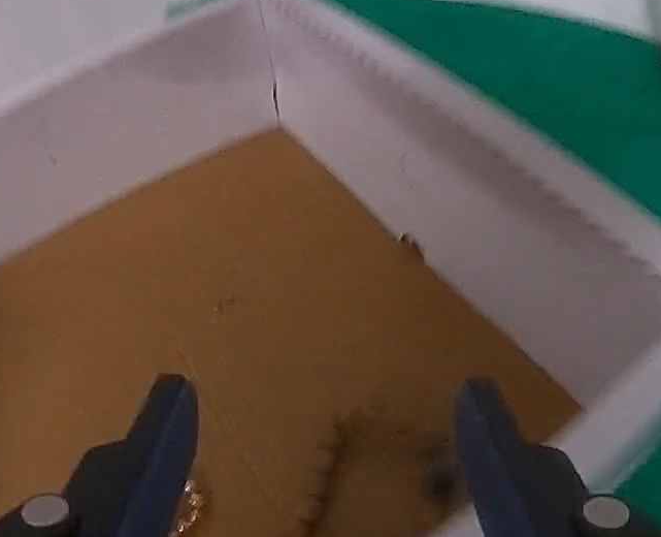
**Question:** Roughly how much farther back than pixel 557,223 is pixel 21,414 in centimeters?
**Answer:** 7 cm more distance.

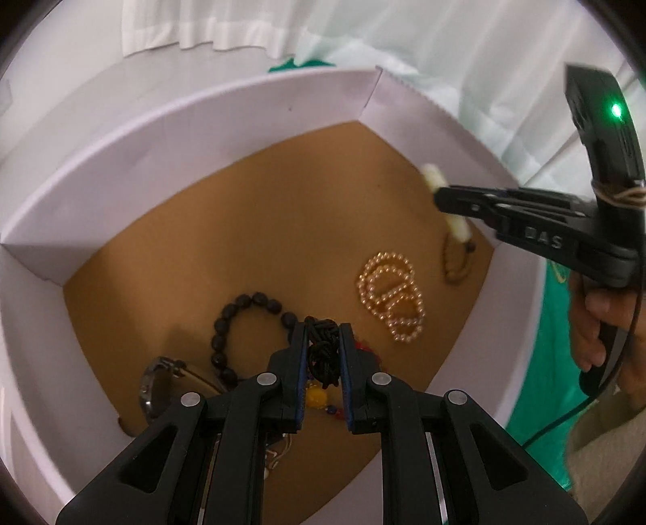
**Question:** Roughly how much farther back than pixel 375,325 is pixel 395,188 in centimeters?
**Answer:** 8 cm more distance.

